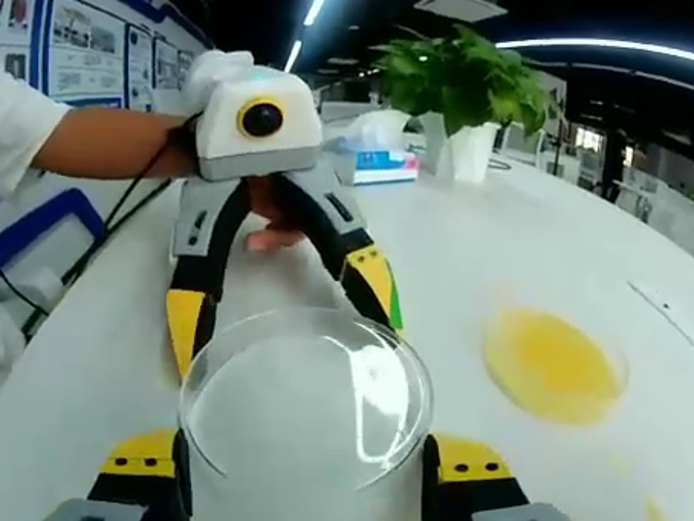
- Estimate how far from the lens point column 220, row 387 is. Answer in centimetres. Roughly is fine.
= 11
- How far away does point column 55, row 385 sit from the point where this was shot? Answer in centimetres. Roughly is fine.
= 11
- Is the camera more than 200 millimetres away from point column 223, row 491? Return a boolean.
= False
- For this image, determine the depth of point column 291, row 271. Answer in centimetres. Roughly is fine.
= 25
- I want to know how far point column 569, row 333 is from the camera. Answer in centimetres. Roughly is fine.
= 19
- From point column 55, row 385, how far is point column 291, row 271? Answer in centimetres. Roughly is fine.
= 18
